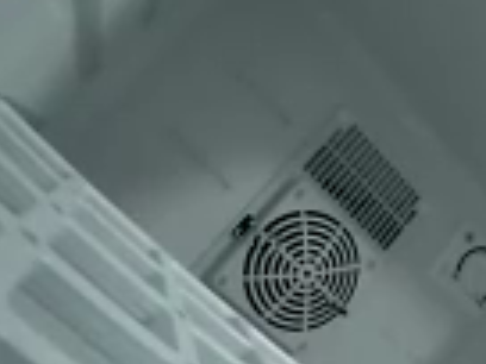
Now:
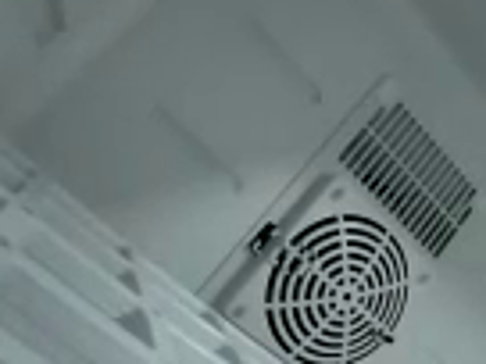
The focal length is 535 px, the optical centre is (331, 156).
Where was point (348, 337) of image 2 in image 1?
[308, 306]
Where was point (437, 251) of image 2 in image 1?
[386, 244]
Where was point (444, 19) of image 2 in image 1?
[388, 60]
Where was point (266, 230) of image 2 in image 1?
[245, 220]
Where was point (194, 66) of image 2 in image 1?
[194, 96]
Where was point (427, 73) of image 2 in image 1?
[376, 102]
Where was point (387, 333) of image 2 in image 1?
[341, 306]
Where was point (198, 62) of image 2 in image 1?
[196, 93]
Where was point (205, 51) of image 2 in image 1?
[202, 85]
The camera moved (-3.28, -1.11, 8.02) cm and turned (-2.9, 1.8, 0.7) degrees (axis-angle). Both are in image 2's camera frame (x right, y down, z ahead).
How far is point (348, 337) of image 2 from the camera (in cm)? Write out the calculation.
Same point in image 1: (308, 306)
Lens distortion: too large to triangulate
Estimated depth ≈ 26.8 cm
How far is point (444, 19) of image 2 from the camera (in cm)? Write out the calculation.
Same point in image 1: (388, 60)
Lens distortion: small
Corrected for the turn = (388, 60) rotated by (2.9, -1.8, -0.7) degrees = (370, 31)
Shift in x = 370 − 444 = -74 px
Pixels from centre = 370 − 331 = 39 px
Depth = (focal length × move right − pixels from centre × move ahead) / shift = (535 × (-3.28) − 39 × 8.02) / (-74) = (-1754.8 − 312.78) / (-74) = -2067.58 / (-74) = 27.9 cm
